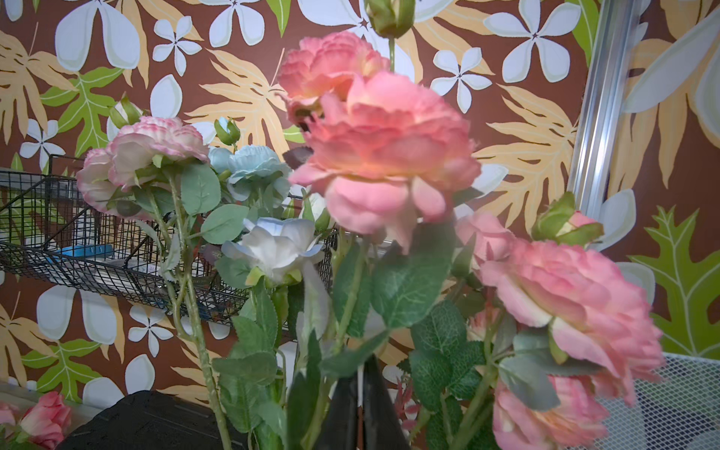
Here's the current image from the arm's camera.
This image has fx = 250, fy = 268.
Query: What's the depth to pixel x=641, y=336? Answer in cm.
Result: 10.9 centimeters.
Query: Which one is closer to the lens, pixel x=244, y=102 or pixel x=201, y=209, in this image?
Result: Pixel x=201, y=209.
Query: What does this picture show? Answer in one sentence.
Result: It shows pink, white and pale blue flowers with green leaves in front of a brown wall covering with a floral and leaf pattern.
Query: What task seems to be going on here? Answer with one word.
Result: Flower-arranging
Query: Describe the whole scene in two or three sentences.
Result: Several pink flowers, along with a white one and a pale blue one, stand on green stems in the foreground, with dark gripper fingers reaching in from the bottom. Behind them is a brown patterned wall with white flowers and tan and green leaves, plus a shiny metal strip on the right. A black wire basket is on the left, and a white mesh surface is at the lower right.
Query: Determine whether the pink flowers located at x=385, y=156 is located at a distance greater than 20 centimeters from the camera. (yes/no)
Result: No.
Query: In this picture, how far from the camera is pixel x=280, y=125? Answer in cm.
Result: 44.5 centimeters.
